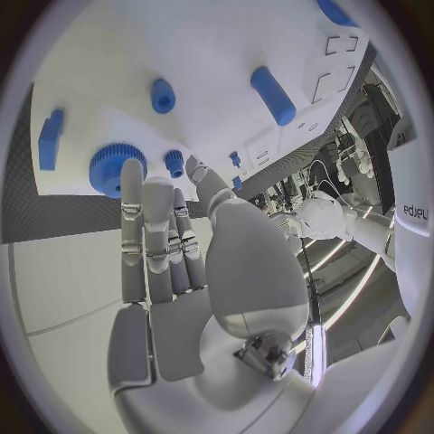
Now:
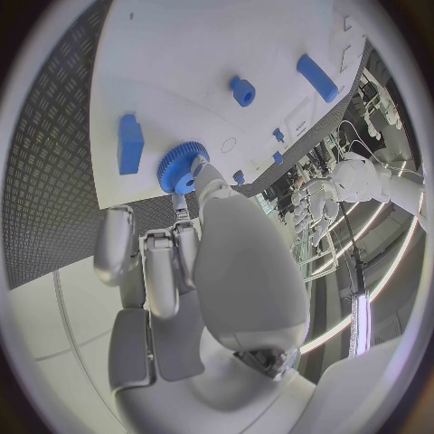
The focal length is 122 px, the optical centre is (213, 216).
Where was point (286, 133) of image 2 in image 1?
[245, 159]
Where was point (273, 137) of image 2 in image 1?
[229, 160]
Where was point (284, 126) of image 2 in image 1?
[243, 151]
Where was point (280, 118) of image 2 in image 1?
[238, 142]
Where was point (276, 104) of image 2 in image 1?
[229, 123]
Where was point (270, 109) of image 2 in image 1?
[222, 128]
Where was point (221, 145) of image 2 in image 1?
[160, 155]
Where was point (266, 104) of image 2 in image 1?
[216, 120]
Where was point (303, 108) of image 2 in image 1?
[266, 136]
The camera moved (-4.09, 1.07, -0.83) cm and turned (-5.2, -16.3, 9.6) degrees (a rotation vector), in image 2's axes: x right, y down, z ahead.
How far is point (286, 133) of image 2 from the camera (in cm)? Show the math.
Match in image 1: (245, 159)
Lens distortion: too large to triangulate
Depth by eye ≈ 19.0 cm
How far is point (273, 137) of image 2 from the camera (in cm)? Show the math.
Match in image 1: (229, 160)
Lens distortion: too large to triangulate
Depth by eye ≈ 18.7 cm
